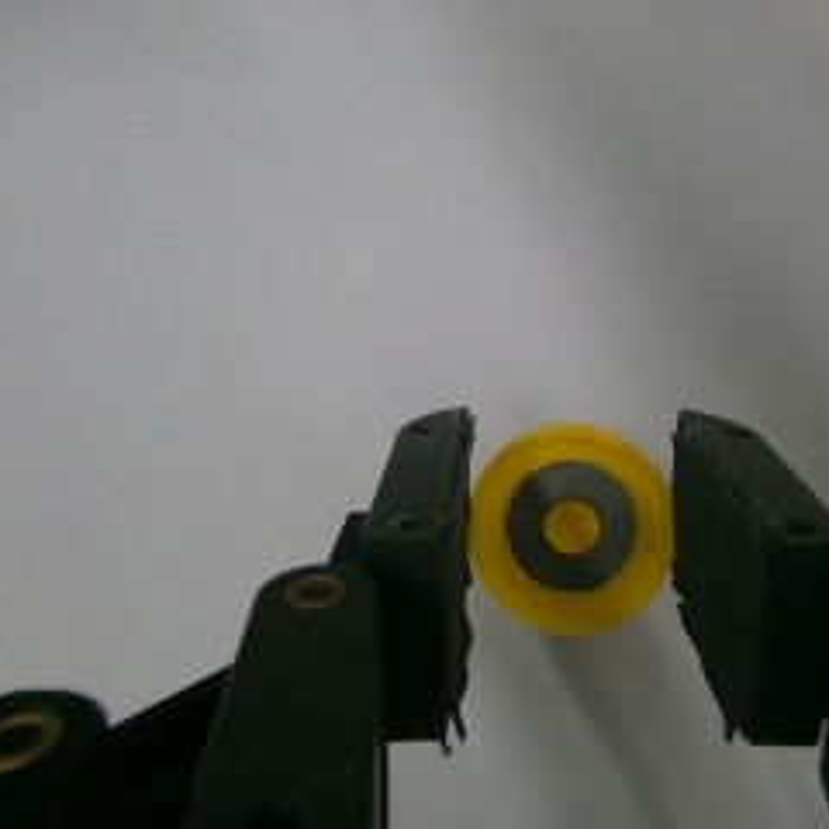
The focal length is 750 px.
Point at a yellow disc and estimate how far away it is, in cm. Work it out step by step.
Pixel: (561, 613)
Edges: (571, 426), (571, 633)
Apparent size = 633 - 426 = 207 px
True size: about 2.5 cm
Distance = focal length * true size / apparent size = 750 * 2.5 / 207 = 9.1 cm
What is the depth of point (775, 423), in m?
0.139
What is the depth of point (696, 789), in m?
0.120
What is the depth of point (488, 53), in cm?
17.4
